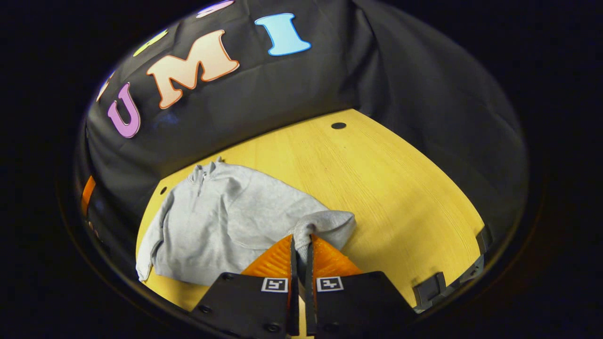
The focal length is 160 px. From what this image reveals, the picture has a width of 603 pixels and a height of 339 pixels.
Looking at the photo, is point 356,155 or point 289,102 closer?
point 356,155

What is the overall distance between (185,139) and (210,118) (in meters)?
0.165

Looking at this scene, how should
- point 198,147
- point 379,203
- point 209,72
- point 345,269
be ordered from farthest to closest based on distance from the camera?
1. point 198,147
2. point 209,72
3. point 379,203
4. point 345,269

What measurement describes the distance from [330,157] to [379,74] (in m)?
0.579

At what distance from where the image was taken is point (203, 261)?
0.218m

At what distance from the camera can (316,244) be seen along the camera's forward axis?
0.384ft

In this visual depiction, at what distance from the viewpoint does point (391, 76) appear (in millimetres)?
481

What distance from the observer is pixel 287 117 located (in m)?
0.584

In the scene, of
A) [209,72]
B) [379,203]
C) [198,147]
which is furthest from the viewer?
[198,147]

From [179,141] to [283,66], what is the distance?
57.2 cm

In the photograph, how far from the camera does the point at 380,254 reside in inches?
7.38

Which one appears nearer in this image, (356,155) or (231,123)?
(356,155)

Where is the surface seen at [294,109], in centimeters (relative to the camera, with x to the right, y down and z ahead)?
(-2.9, -29.5, 56.6)

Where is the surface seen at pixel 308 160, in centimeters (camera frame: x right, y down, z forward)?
(1.9, -3.9, 41.1)

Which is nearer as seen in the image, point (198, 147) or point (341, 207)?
point (341, 207)

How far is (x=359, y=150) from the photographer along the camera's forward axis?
39.3cm

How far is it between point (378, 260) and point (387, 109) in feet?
2.497

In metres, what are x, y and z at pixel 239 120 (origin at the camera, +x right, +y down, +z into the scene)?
(-0.253, -0.242, 0.539)

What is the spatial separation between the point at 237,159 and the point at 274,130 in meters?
0.218

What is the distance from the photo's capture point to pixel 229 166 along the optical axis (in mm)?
441

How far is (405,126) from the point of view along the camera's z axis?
59.1cm

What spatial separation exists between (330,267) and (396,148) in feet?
1.339

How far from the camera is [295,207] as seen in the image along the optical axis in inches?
11.29
